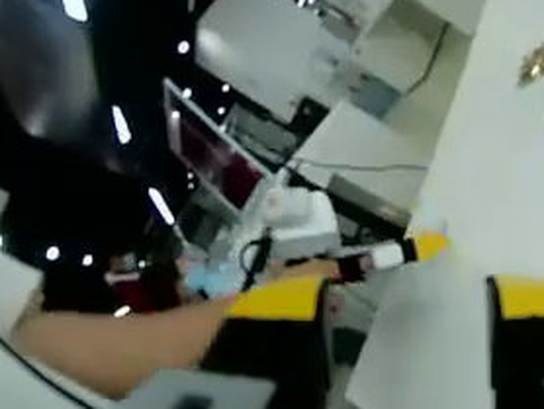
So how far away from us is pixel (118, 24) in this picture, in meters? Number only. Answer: 3.45
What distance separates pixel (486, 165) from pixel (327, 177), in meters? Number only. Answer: 1.58
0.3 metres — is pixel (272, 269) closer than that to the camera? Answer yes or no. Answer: No.
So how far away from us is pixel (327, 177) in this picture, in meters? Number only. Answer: 2.00
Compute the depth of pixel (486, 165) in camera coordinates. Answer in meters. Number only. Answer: 0.42
